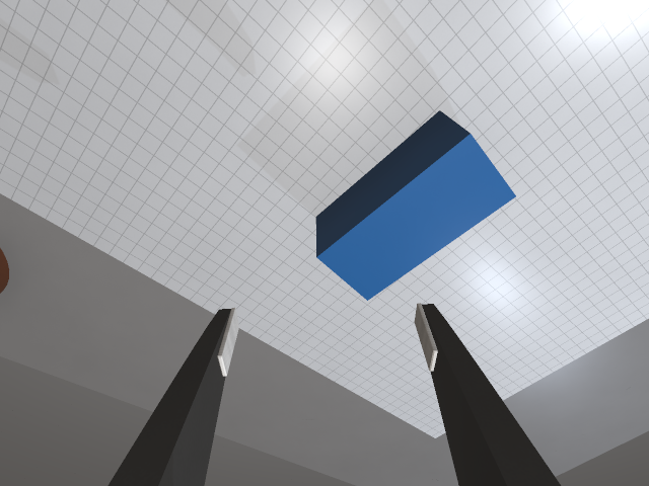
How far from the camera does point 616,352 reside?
1.067 feet

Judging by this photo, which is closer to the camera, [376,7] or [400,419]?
[376,7]

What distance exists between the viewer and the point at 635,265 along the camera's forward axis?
273mm

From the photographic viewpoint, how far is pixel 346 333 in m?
0.303

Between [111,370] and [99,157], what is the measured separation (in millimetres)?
198

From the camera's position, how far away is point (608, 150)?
0.225m

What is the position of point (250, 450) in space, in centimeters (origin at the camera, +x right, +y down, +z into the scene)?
(-30.2, 85.3, 150.5)

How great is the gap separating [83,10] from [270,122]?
0.338ft

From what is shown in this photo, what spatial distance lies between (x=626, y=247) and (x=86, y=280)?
39.3 cm

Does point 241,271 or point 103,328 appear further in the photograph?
point 103,328

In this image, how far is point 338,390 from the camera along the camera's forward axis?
0.343 meters

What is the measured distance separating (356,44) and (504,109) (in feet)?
0.306

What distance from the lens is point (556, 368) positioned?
333 mm

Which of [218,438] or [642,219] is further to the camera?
[218,438]

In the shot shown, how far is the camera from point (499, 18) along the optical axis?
0.187m

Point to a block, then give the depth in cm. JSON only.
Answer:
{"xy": [410, 207], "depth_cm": 18.8}

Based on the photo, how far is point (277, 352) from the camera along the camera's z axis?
314 millimetres

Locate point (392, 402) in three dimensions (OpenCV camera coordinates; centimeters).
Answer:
(6.6, 15.4, 35.4)
